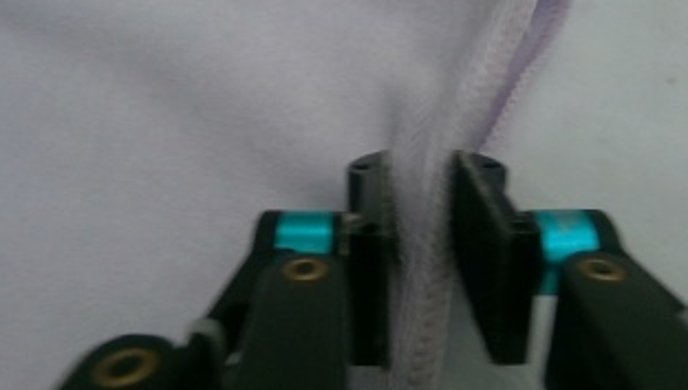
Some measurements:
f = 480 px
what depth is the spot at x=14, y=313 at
approximately 11.9cm
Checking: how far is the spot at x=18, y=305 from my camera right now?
approximately 12.0cm
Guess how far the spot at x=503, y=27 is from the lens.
approximately 11.2cm
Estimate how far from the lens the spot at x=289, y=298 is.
approximately 6.3cm
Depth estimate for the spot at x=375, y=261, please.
approximately 7.6cm
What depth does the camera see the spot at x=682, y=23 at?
approximately 12.2cm
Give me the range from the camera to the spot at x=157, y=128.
approximately 12.4cm
